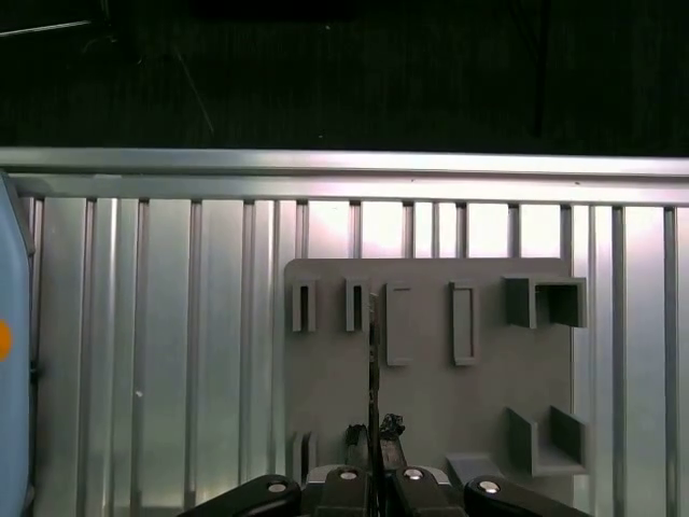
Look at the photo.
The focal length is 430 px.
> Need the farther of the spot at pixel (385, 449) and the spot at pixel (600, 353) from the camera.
spot at pixel (600, 353)
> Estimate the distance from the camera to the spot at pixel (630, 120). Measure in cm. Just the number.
112.9
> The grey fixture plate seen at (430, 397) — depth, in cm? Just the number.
30.8
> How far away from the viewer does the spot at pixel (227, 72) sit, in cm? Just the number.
111.6
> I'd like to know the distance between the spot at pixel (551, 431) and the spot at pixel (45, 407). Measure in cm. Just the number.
37.0
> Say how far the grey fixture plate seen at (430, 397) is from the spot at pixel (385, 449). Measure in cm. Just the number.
17.4
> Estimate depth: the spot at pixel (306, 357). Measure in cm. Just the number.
30.9
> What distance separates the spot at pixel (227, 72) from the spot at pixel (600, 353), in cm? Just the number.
110.1
